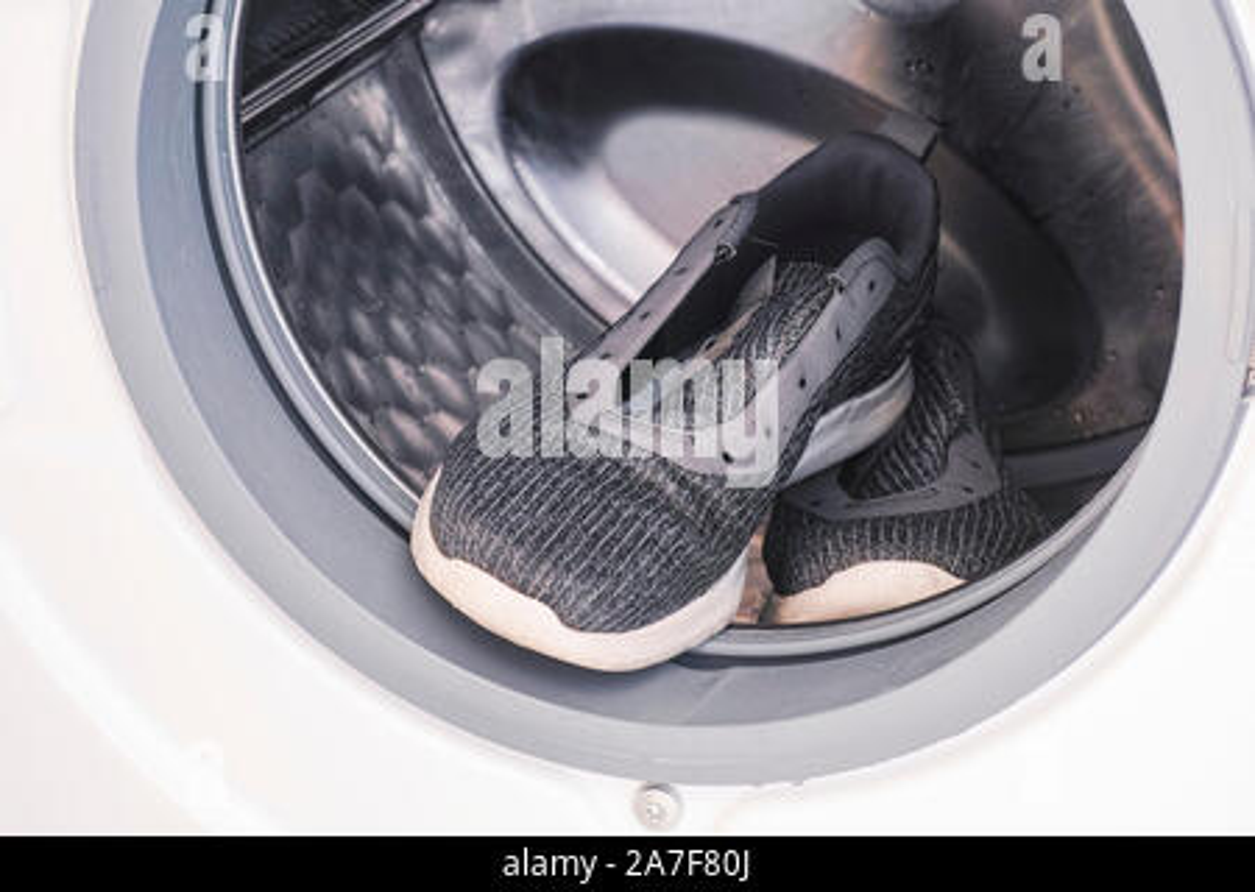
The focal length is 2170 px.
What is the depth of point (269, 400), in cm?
78.6
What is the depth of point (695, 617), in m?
0.77
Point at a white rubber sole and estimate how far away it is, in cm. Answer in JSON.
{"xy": [548, 623], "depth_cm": 74.1}
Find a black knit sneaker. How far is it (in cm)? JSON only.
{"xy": [693, 430], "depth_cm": 76.8}
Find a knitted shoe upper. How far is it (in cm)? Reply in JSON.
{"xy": [659, 500], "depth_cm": 76.0}
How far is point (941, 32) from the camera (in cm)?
98.1
